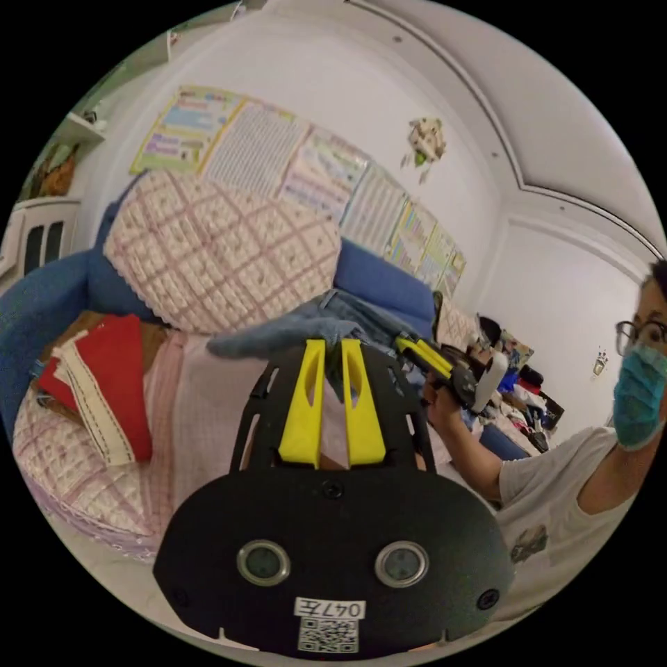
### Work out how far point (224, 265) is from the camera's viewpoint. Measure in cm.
66.3 cm.

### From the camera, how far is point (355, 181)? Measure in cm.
120.3 cm.

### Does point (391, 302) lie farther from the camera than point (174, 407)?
Yes.

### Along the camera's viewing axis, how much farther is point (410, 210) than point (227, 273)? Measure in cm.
87.5 cm.

